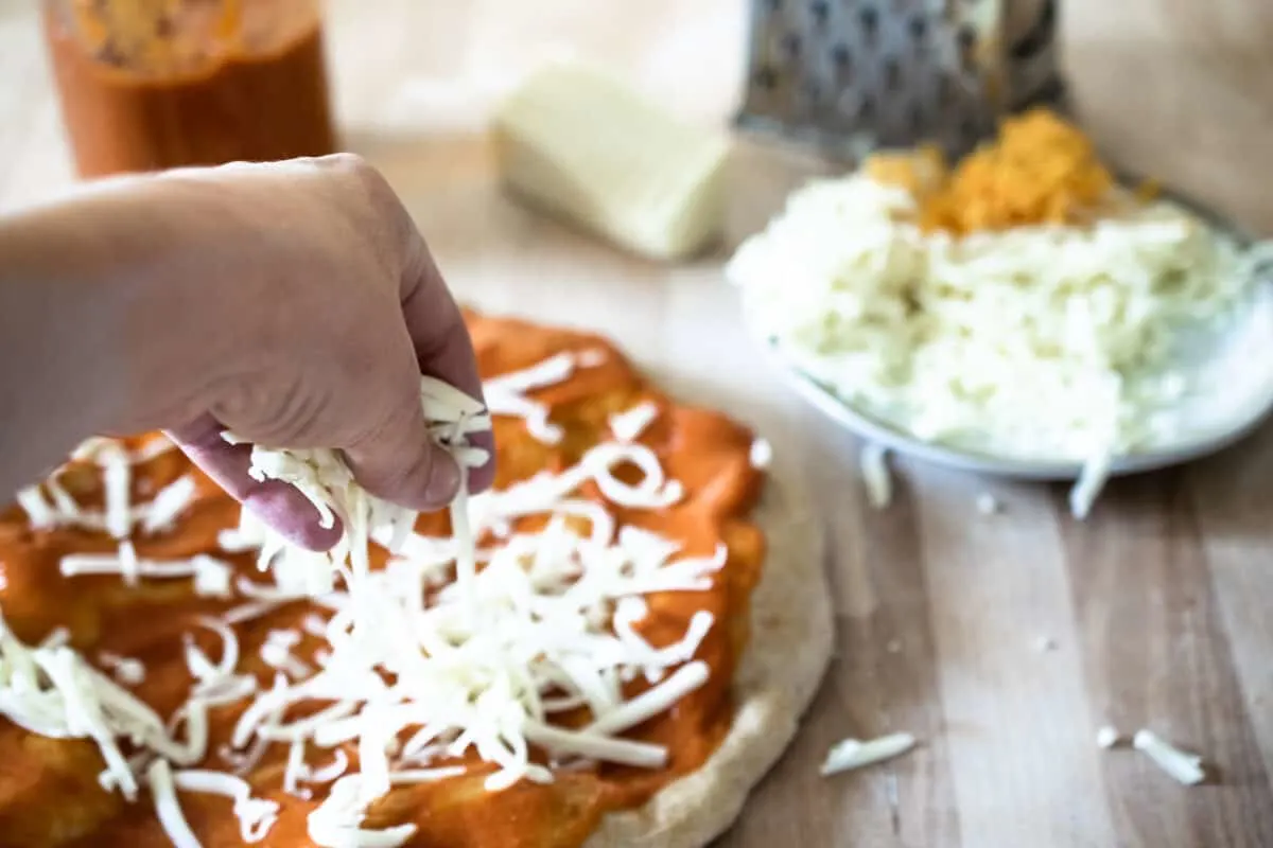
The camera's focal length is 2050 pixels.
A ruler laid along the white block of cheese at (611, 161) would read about 8.5 centimetres.
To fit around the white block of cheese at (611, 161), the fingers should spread 5.0 centimetres.
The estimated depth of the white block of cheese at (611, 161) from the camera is 70.6 centimetres.
